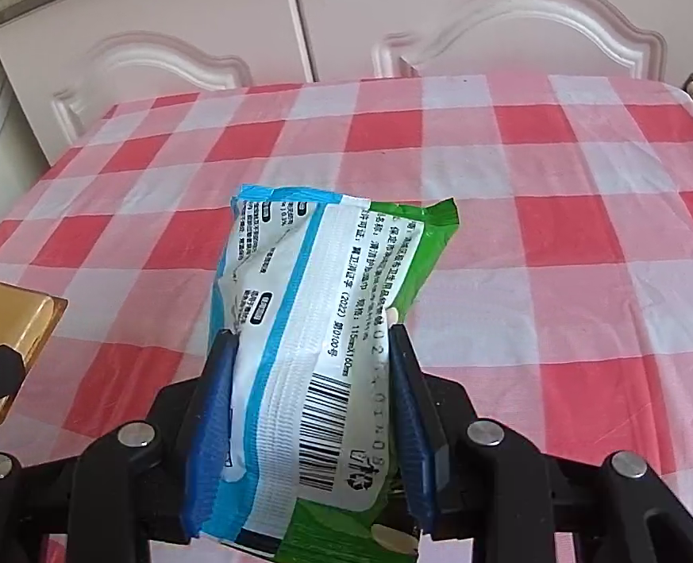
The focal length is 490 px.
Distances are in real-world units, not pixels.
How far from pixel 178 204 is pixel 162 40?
224 millimetres

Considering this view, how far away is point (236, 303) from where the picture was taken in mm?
123

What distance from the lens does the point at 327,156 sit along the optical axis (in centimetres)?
33.4

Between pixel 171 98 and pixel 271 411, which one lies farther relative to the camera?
pixel 171 98

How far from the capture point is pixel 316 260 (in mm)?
126

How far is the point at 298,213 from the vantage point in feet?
0.445

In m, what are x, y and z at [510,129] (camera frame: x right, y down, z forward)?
(0.118, -0.104, 0.320)

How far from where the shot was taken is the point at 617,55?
36.5 cm

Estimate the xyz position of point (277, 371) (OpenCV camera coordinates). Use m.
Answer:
(-0.016, 0.021, 0.112)

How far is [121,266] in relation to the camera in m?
0.290

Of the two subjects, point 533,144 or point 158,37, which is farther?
point 158,37

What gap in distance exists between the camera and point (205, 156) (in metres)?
0.366

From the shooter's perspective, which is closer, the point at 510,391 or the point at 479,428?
the point at 479,428

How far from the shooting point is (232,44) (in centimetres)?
42.0

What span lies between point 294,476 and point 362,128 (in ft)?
0.972

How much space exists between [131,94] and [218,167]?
22.5 cm

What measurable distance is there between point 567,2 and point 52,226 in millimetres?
476
